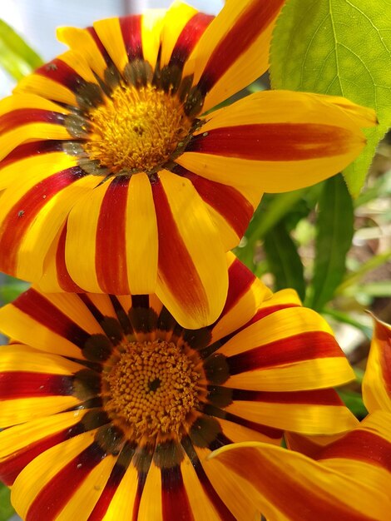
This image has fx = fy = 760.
**How far off is the striped petal seen at <276, 141> from whoever took this picture? Round it.**
5 in or so.

**Let me know whether the striped petal seen at <276, 141> exceeds 1.3 in in width. Answer yes or no.**
no

**Please check if the flower center disc seen at <136, 129>'s width goes beyond 1.3 in. Answer yes or no.**
no

